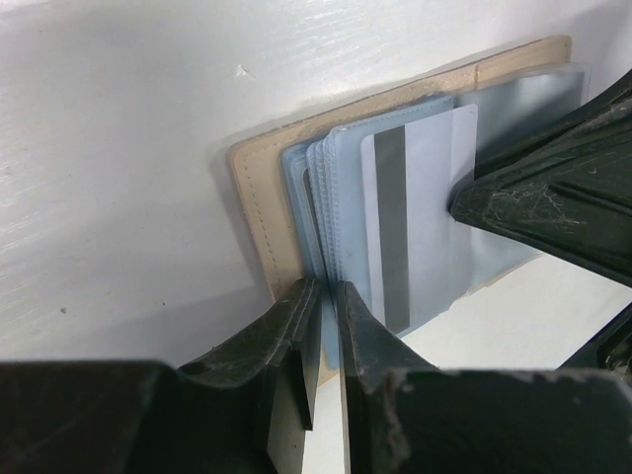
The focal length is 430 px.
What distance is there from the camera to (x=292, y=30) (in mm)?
125

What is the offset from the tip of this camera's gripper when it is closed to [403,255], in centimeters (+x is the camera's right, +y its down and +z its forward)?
(2.9, -1.1, 0.9)

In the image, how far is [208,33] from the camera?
0.115 metres

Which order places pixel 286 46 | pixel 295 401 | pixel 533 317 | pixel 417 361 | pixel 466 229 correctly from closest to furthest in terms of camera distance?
pixel 417 361 → pixel 295 401 → pixel 286 46 → pixel 466 229 → pixel 533 317

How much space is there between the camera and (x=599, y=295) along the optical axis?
11.56 inches

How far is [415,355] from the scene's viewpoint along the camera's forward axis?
0.078m

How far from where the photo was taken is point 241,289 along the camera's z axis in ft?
0.474

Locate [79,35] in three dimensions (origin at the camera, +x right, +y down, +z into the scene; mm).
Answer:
(-54, -47, 102)

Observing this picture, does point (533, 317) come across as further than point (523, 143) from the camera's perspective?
Yes

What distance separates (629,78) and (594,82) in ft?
0.188

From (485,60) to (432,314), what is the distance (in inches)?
4.12

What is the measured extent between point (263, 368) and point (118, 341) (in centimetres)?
7.6

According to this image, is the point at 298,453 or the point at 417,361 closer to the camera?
the point at 417,361

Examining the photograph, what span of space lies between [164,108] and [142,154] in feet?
0.044

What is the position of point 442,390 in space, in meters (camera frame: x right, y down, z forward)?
(0.009, 0.011, 0.031)

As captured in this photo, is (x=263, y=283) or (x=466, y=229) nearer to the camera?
(x=263, y=283)

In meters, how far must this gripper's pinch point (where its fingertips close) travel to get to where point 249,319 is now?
0.029

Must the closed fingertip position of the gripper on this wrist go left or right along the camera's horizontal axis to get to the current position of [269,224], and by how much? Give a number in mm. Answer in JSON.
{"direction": "left", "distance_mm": 19}

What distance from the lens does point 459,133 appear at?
0.501ft

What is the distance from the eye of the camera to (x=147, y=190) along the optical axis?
4.72 inches

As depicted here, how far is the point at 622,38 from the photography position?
207mm

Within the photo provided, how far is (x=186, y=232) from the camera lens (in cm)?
12.9

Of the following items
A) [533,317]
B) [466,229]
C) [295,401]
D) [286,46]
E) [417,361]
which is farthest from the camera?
[533,317]

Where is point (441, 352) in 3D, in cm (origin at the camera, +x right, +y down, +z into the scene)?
(6.5, 5.9, 21.5)

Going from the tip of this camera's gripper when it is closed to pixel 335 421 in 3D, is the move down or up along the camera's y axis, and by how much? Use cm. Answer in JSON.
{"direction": "down", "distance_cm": 6.4}

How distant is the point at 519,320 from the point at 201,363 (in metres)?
0.222
